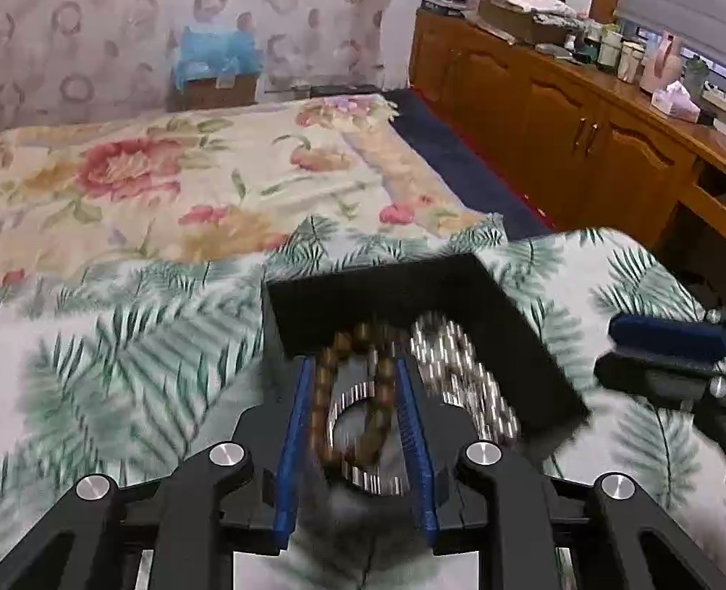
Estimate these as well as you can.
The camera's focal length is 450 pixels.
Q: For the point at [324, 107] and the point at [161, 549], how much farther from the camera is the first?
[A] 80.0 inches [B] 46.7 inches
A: B
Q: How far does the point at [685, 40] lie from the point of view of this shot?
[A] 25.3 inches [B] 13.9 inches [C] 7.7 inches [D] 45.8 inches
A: D
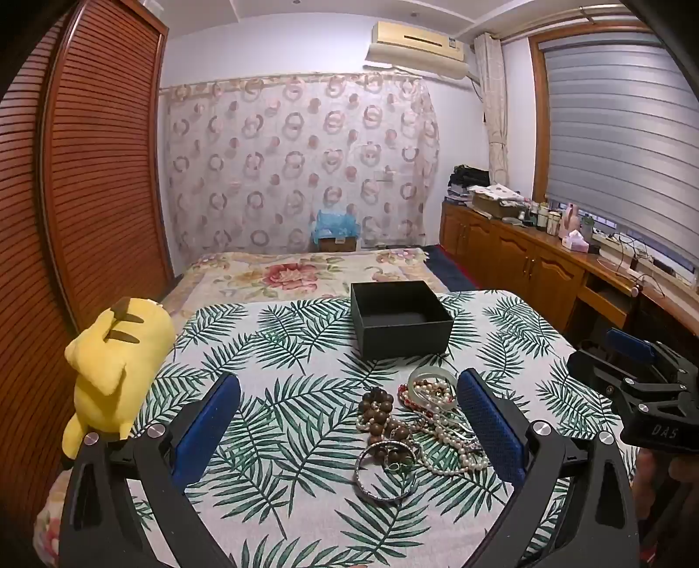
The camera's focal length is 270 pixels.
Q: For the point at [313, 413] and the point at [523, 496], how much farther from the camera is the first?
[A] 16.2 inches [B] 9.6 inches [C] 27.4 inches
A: B
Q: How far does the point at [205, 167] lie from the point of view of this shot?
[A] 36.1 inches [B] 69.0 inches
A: B
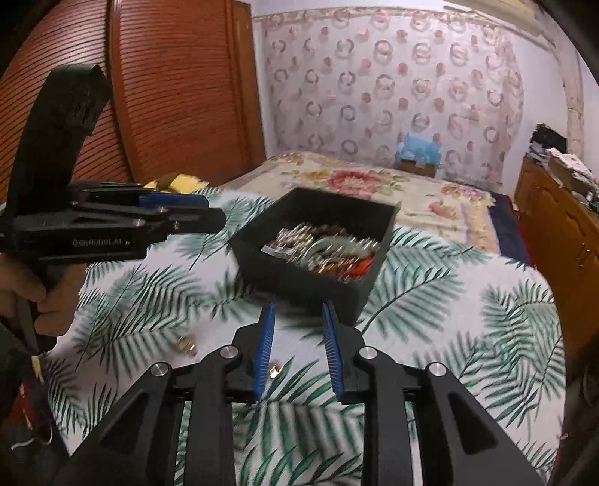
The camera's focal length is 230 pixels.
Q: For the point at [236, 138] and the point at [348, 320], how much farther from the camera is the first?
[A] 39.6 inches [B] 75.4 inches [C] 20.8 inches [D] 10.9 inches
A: A
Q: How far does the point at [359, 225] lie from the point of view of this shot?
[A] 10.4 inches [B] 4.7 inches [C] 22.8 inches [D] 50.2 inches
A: A
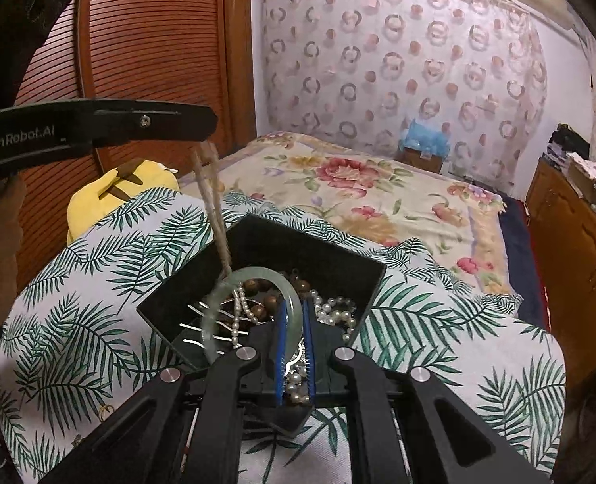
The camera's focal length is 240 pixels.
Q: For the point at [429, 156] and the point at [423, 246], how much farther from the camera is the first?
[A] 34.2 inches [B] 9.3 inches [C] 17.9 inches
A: A
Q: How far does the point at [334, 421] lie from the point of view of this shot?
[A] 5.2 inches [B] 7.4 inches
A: A
